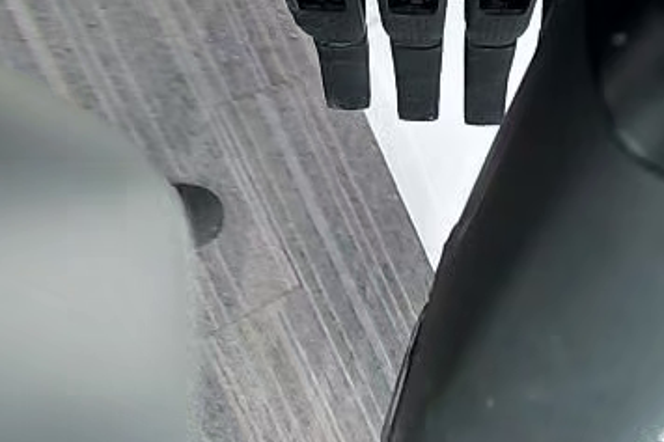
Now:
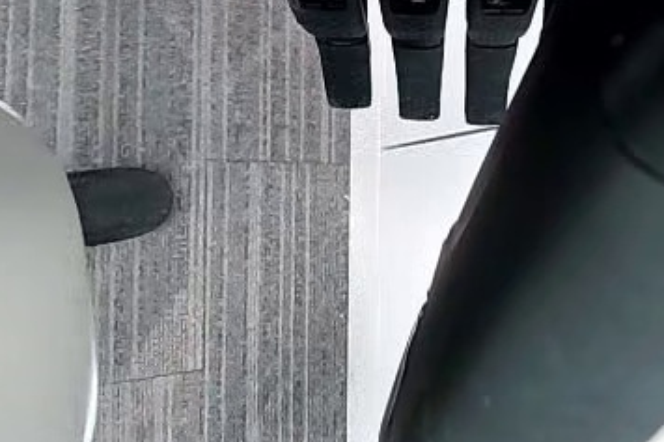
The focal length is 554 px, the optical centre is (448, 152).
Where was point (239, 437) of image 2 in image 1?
[359, 330]
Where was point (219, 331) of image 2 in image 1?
[299, 249]
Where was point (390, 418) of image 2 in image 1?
on the gripper
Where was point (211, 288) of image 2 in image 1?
[275, 214]
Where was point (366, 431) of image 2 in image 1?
hidden
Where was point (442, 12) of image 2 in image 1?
on the gripper
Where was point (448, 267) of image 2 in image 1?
on the gripper
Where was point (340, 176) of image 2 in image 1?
hidden
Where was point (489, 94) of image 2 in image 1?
on the gripper
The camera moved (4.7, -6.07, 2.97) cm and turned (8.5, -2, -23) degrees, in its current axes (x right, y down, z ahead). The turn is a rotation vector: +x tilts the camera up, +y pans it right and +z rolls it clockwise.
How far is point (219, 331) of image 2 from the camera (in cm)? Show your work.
Match in image 1: (299, 249)
Lens distortion: small
With the camera's turn undone = (299, 249) rotated by (-8.5, 2, 23) degrees = (272, 268)
Parallax in y = 268 - 331 = -63 px
Pixels from centre = 268 - 152 = 116 px
Depth = (focal length * move down - pixels from centre * move ahead) / parallax = (554 * (-6.07) - 116 * 2.97) / (-63) = (-3362.78 - 344.52) / (-63) = -3707.3 / (-63) = 58.8 cm
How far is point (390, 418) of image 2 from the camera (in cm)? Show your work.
Match in image 1: it moves with the camera, so can't triangulate
Depth ≈ 7.5 cm
